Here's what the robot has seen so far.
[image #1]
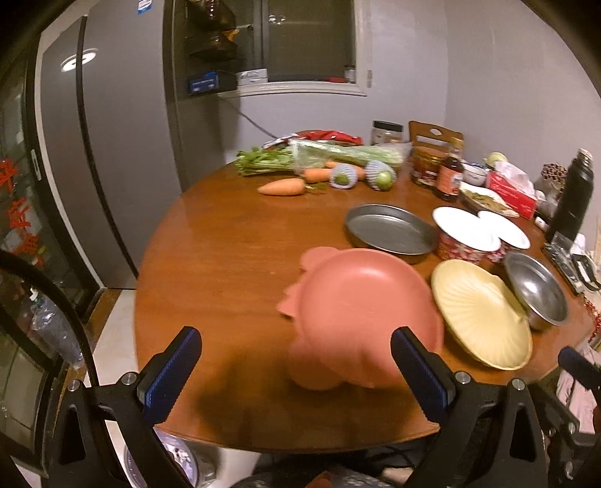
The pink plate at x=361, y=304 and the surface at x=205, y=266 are 19 centimetres apart.
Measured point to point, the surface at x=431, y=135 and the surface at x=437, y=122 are 31 centimetres apart.
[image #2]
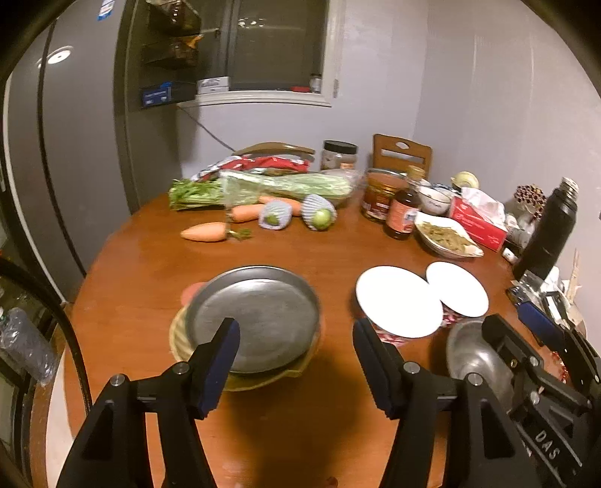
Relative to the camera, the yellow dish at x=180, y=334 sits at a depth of 19 centimetres.
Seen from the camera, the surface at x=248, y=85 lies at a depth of 104 centimetres.
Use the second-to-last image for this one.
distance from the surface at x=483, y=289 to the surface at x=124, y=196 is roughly 123 centimetres
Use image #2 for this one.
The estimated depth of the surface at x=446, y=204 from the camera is 53 centimetres.
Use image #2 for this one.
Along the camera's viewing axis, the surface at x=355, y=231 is 46 centimetres out.
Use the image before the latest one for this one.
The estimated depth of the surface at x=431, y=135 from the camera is 108 centimetres.
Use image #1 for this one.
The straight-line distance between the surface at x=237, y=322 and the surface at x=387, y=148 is 52 centimetres.
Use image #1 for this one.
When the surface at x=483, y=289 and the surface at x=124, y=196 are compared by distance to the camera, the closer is the surface at x=483, y=289.
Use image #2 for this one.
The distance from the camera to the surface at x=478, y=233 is 47 centimetres.
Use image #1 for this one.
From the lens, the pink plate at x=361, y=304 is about 22 centimetres away.
